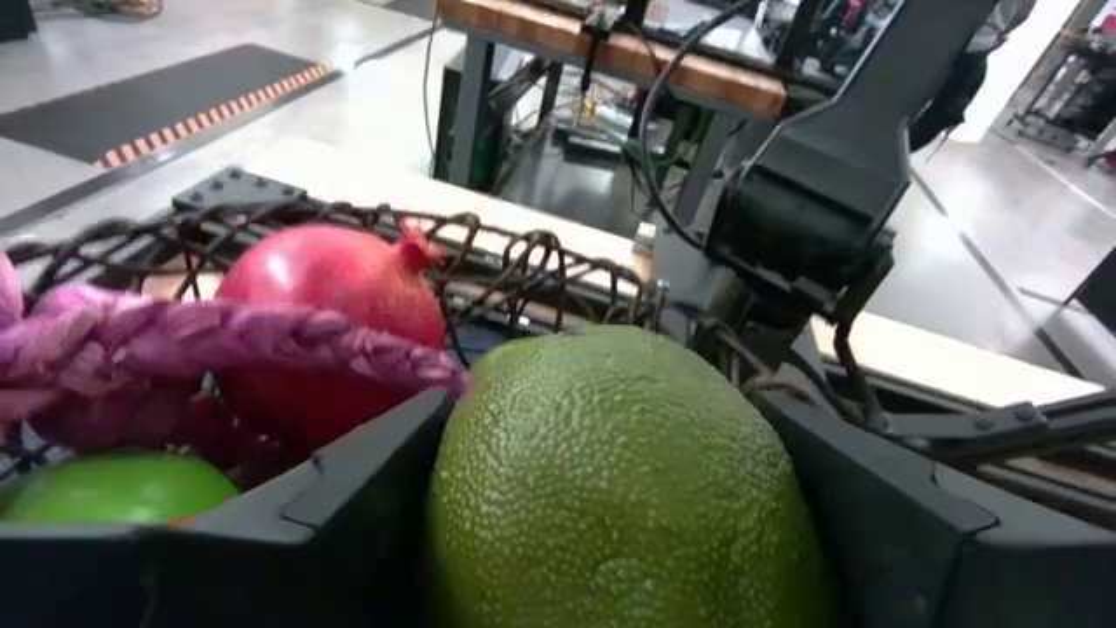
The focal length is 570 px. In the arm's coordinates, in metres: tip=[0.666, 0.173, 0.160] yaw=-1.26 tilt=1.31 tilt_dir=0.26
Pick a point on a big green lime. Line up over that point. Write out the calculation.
Big green lime: at (609, 489)
Where the gripper would land: (613, 417)
Error right in the picture ≈ -0.007 m
Error up in the picture ≈ -0.032 m
Picture right, in the arm's axes = (cos(yaw), sin(yaw)) = (cos(-1.26), sin(-1.26)) = (0.306, -0.952)
Picture up, in the arm's axes = (-sin(yaw), cos(yaw)) = (0.952, 0.306)
Move = error right · picture right + error up · picture up = -0.007 · (0.306, -0.952) + (-0.032) · (0.952, 0.306) = (-0.033, -0.003) m
New position = tip + move = (0.666, 0.173) + (-0.033, -0.003) = (0.633, 0.170) m
Distance to move = √((-0.033)² + (-0.003)²) = 0.033 m
Lined up already (within 0.02 m)? 0.033 ≥ 0.02, so no
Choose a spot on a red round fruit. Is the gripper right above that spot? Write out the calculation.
Red round fruit: at (332, 286)
Where the gripper would land: (613, 417)
Error right in the picture ≈ -0.077 m
Error up in the picture ≈ 0.070 m
Picture right, in the arm's axes = (cos(yaw), sin(yaw)) = (cos(-1.26), sin(-1.26)) = (0.306, -0.952)
Picture up, in the arm's axes = (-sin(yaw), cos(yaw)) = (0.952, 0.306)
Move = error right · picture right + error up · picture up = -0.077 · (0.306, -0.952) + 0.070 · (0.952, 0.306) = (0.043, 0.095) m
New position = tip + move = (0.666, 0.173) + (0.043, 0.095) = (0.709, 0.268) m
Distance to move = √(0.043² + 0.095²) = 0.104 m
Lined up (within 0.02 m)? 0.104 ≥ 0.02, so no
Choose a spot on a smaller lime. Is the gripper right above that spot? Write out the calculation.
Smaller lime: at (105, 489)
Where the gripper would land: (613, 417)
Error right in the picture ≈ -0.121 m
Error up in the picture ≈ 0.017 m (measured parallel to the ground, though from here the point appears below the landing spot)
Picture right, in the arm's axes = (cos(yaw), sin(yaw)) = (cos(-1.26), sin(-1.26)) = (0.306, -0.952)
Picture up, in the arm's axes = (-sin(yaw), cos(yaw)) = (0.952, 0.306)
Move = error right · picture right + error up · picture up = -0.121 · (0.306, -0.952) + 0.017 · (0.952, 0.306) = (-0.021, 0.120) m
New position = tip + move = (0.666, 0.173) + (-0.021, 0.120) = (0.645, 0.293) m
Distance to move = √((-0.021)² + 0.120²) = 0.122 m
Lined up (within 0.02 m)? 0.122 ≥ 0.02, so no
